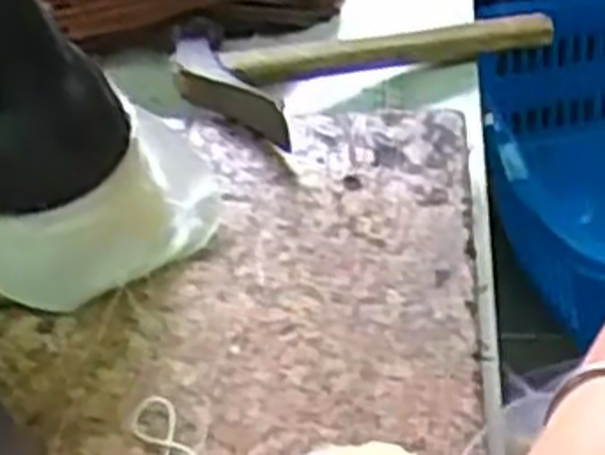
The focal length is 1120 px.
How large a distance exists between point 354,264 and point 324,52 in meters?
0.16

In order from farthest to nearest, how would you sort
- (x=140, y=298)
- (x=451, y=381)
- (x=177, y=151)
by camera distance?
(x=177, y=151), (x=140, y=298), (x=451, y=381)

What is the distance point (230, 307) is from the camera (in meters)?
0.47

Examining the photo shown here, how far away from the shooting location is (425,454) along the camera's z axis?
1.354ft

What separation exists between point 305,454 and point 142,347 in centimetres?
8.7

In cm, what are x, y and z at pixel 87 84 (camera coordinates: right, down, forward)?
(-8.6, -5.8, 45.3)

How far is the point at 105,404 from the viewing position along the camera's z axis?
0.44 metres

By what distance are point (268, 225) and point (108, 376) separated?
0.321 feet

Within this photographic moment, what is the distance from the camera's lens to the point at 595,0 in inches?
45.41

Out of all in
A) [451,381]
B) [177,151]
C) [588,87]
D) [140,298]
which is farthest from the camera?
[588,87]

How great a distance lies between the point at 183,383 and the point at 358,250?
9.4 centimetres

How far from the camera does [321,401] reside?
43.4 cm

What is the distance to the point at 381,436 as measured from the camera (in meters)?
0.42

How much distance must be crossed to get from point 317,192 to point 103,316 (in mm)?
110

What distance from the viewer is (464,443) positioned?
414 mm

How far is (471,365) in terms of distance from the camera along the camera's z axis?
0.44 meters

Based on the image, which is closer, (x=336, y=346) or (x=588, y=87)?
(x=336, y=346)

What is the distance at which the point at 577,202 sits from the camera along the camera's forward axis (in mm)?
1182

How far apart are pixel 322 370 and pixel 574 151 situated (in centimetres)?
86.5

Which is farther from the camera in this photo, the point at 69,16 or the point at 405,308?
the point at 69,16

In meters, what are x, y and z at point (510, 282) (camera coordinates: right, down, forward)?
(0.197, 0.052, 1.058)

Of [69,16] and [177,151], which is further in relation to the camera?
[69,16]

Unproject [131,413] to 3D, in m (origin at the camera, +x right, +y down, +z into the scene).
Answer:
(-0.064, 0.070, 0.439)
